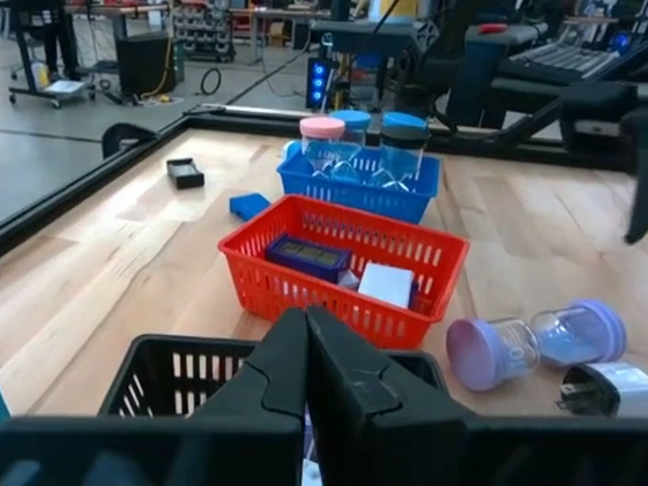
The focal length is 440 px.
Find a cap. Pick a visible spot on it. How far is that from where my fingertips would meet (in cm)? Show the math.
Where the fingertips would meet: pixel (305, 323), depth ≈ 11.0 cm
Cap: pixel (319, 127), depth ≈ 41.5 cm
Forward = object depth - fingertip depth = 41.5 - 11.0 = 30.5 cm
Right of the fingertips ≈ 4.2 cm
Down from the fingertips ≈ -13.2 cm
Total distance = sqrt(forward^2 + right^2 + down^2) = sqrt(30.5^2 + 4.2^2 + (-13.2)^2) = 33.5 cm
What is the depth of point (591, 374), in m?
0.25
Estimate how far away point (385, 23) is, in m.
1.00
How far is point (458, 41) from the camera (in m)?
0.59
